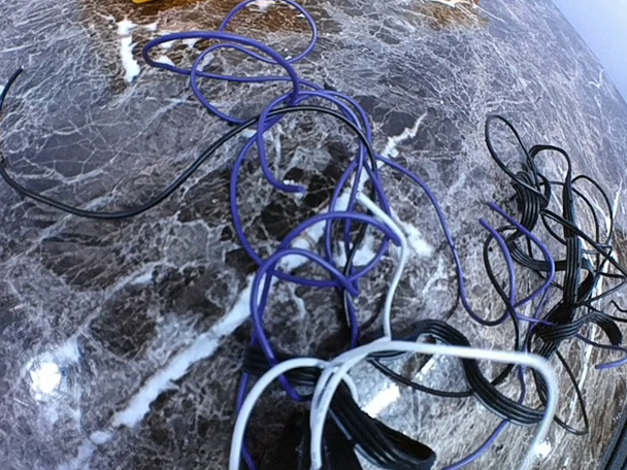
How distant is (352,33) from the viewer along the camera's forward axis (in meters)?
0.162

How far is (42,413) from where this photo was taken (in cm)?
7.0

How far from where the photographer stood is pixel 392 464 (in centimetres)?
7.1

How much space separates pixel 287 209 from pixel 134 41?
0.311ft

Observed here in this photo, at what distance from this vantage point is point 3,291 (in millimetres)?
75

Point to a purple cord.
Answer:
(287,188)

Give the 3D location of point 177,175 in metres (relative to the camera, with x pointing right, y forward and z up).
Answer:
(-0.043, 0.107, 0.019)

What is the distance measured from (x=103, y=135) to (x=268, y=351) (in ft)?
0.290

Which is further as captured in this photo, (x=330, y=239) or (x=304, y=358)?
(x=330, y=239)

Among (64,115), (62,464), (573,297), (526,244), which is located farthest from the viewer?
(526,244)

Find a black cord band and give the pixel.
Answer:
(397, 442)

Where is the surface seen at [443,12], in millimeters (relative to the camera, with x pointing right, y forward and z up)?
(97, 213, 163)

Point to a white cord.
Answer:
(392, 345)

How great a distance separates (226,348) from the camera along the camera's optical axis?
9.6 centimetres

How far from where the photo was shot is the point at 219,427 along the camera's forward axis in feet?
0.289

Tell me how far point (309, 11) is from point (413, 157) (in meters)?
0.093

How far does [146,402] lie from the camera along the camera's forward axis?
83 millimetres

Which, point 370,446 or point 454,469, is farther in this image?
point 454,469

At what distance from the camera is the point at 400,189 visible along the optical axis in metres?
0.138

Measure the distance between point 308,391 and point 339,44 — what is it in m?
0.151
